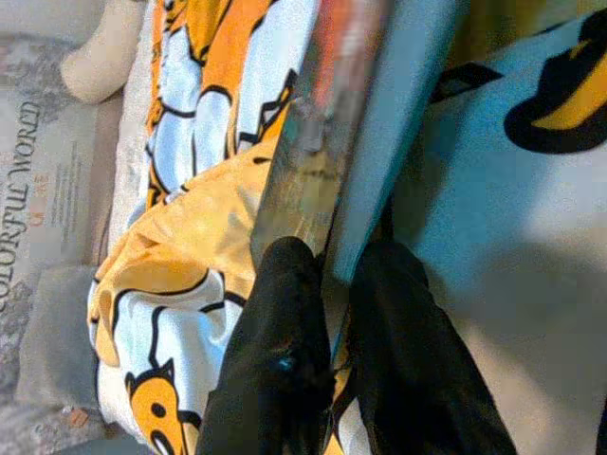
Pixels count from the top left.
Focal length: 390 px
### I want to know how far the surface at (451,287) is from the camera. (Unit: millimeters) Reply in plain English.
The distance from the camera to the surface at (451,287) comes out to 102 millimeters.

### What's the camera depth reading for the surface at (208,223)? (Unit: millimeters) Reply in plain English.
The distance from the camera to the surface at (208,223) is 252 millimeters.

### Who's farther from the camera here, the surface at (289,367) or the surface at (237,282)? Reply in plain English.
Of the surface at (289,367) and the surface at (237,282), the one sitting further away is the surface at (237,282).

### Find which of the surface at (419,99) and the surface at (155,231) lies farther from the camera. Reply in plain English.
Of the surface at (419,99) and the surface at (155,231), the one sitting further away is the surface at (155,231).

